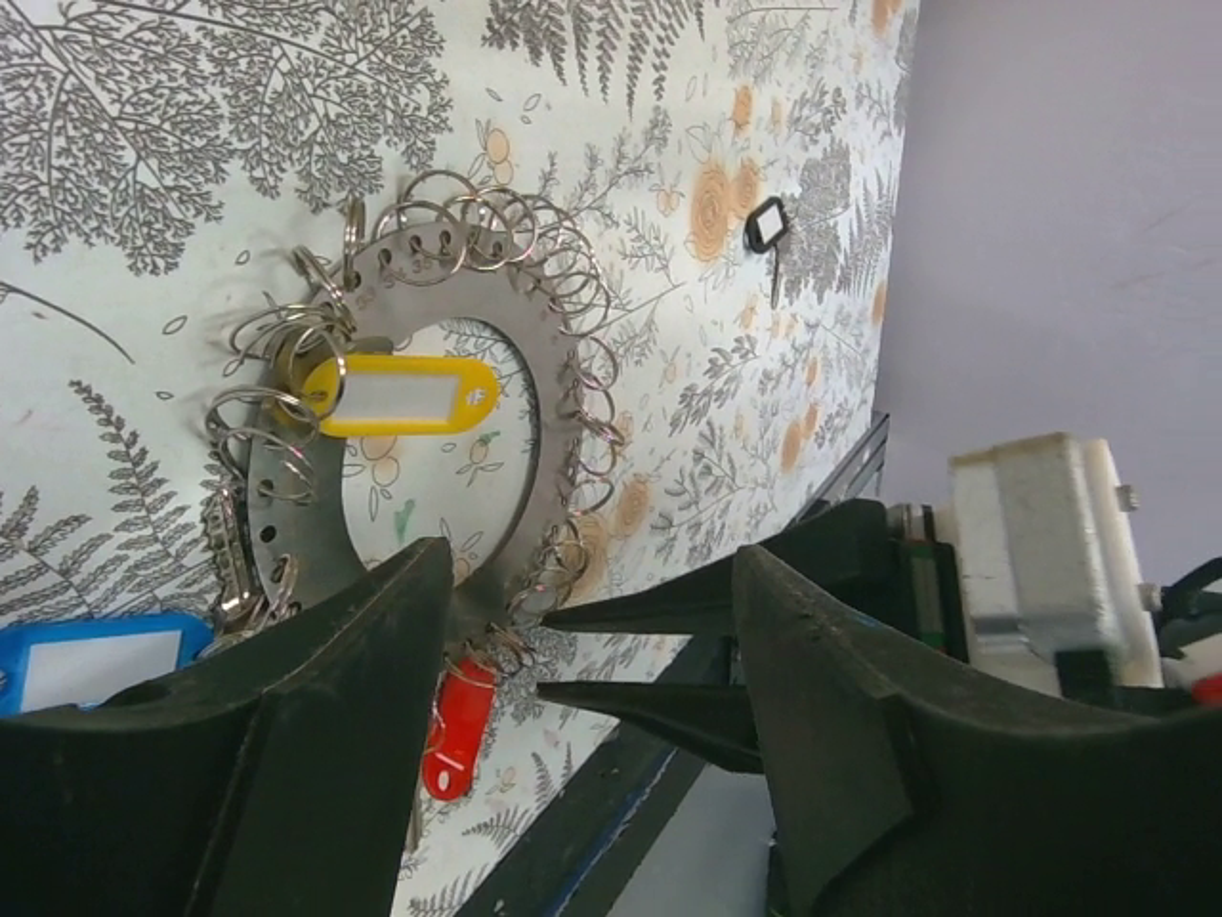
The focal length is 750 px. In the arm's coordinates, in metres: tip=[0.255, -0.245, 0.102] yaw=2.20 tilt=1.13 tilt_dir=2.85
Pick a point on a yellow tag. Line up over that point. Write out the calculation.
Yellow tag: at (396, 396)
Going straight down, the gripper lands at: (320, 487)
Gap right in the picture ≈ 0.009 m
Gap up in the picture ≈ 0.024 m
Picture right, in the arm's axes = (cos(yaw), sin(yaw)) = (cos(2.20), sin(2.20)) = (-0.589, 0.808)
Picture up, in the arm's axes = (-sin(yaw), cos(yaw)) = (-0.808, -0.589)
Move = gap right × picture right + gap up × picture up = 0.009 × (-0.589, 0.808) + 0.024 × (-0.808, -0.589) = (-0.025, -0.007) m
New position = tip + move = (0.255, -0.245) + (-0.025, -0.007) = (0.230, -0.252) m
Length of the move = √((-0.025)² + (-0.007)²) = 0.026 m
Lined up already (within 0.02 m)? 0.026 ≥ 0.02, so no
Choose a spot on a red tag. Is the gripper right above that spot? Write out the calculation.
Red tag: at (464, 702)
Going straight down, the gripper lands at: (320, 487)
Gap right in the picture ≈ 0.044 m
Gap up in the picture ≈ -0.087 m
Picture right, in the arm's axes = (cos(yaw), sin(yaw)) = (cos(2.20), sin(2.20)) = (-0.589, 0.808)
Picture up, in the arm's axes = (-sin(yaw), cos(yaw)) = (-0.808, -0.589)
Move = gap right × picture right + gap up × picture up = 0.044 × (-0.589, 0.808) + (-0.087) × (-0.808, -0.589) = (0.044, 0.087) m
New position = tip + move = (0.255, -0.245) + (0.044, 0.087) = (0.299, -0.158) m
Length of the move = √(0.044² + 0.087²) = 0.097 m
Lined up (within 0.02 m)? 0.097 ≥ 0.02, so no
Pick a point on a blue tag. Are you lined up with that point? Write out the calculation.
Blue tag: at (62, 663)
Going straight down, the gripper lands at: (320, 487)
Gap right in the picture ≈ -0.061 m
Gap up in the picture ≈ -0.020 m
Picture right, in the arm's axes = (cos(yaw), sin(yaw)) = (cos(2.20), sin(2.20)) = (-0.589, 0.808)
Picture up, in the arm's axes = (-sin(yaw), cos(yaw)) = (-0.808, -0.589)
Move = gap right × picture right + gap up × picture up = -0.061 × (-0.589, 0.808) + (-0.020) × (-0.808, -0.589) = (0.052, -0.038) m
New position = tip + move = (0.255, -0.245) + (0.052, -0.038) = (0.307, -0.283) m
Length of the move = √(0.052² + (-0.038)²) = 0.064 m
Lined up (within 0.02 m)? 0.064 ≥ 0.02, so no
